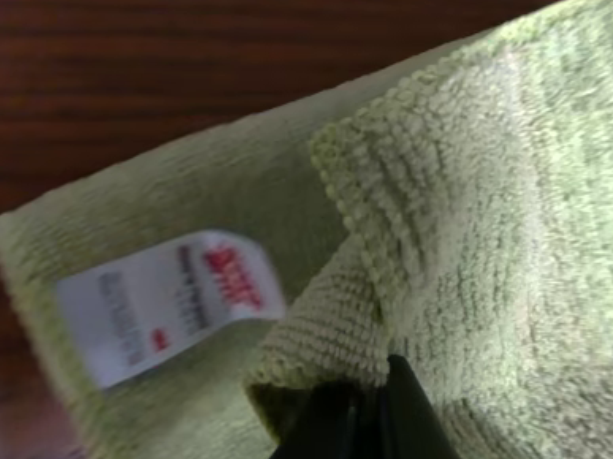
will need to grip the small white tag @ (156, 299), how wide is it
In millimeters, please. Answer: About 18 millimetres
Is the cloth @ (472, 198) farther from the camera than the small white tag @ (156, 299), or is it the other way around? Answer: The cloth
